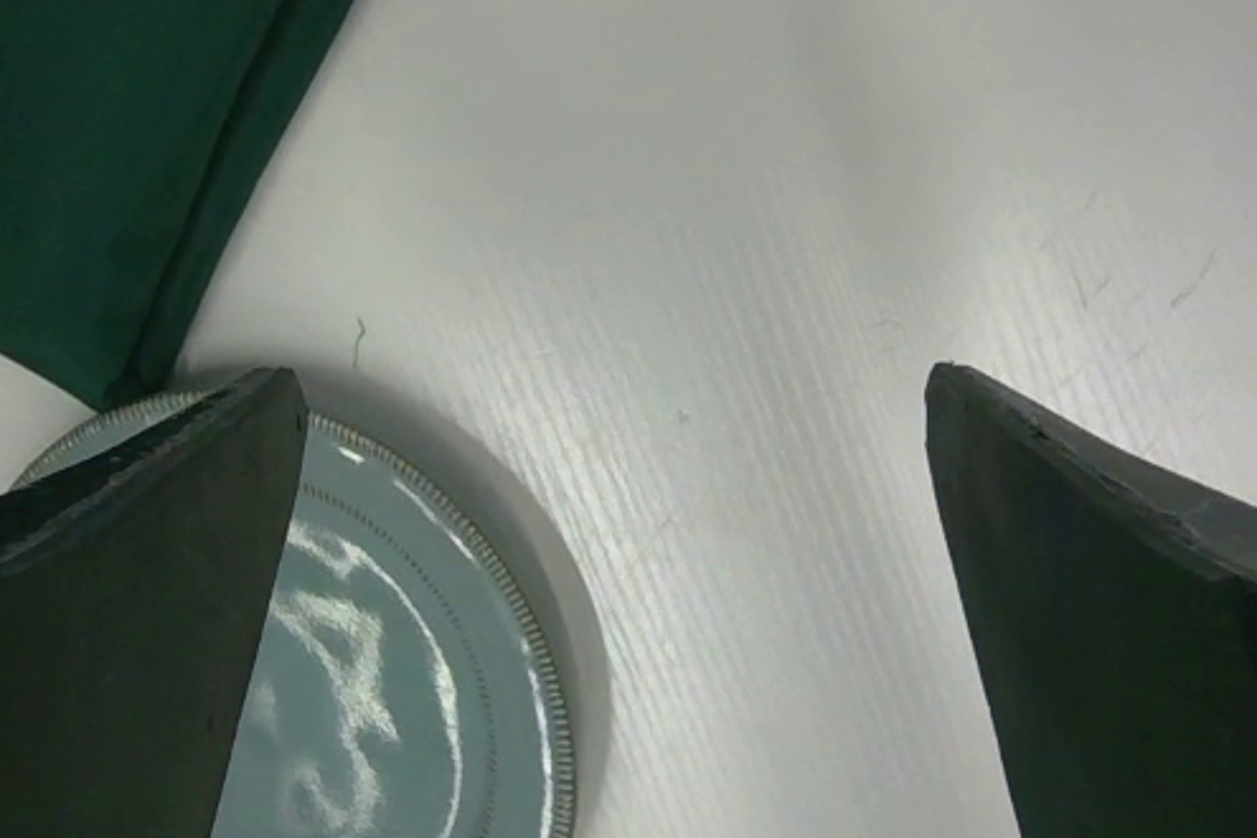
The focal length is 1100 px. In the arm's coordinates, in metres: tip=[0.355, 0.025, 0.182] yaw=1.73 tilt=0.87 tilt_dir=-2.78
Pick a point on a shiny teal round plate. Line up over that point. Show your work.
Shiny teal round plate: pixel (405, 740)
Where the gripper would land: (752, 296)
Offset right in the picture: about -0.108 m
Offset up in the picture: about -0.143 m
Picture right, in the arm's axes = (cos(yaw), sin(yaw)) = (cos(1.73), sin(1.73)) = (-0.159, 0.987)
Picture up, in the arm's axes = (-sin(yaw), cos(yaw)) = (-0.987, -0.159)
Move = offset right * picture right + offset up * picture up = -0.108 * (-0.159, 0.987) + (-0.143) * (-0.987, -0.159) = (0.158, -0.084) m
Goal = tip + move = (0.355, 0.025) + (0.158, -0.084) = (0.513, -0.059) m
Distance to move = sqrt(0.158^2 + (-0.084)^2) = 0.179 m
Lined up before moving (within 0.02 m)? 0.179 >= 0.02, so no
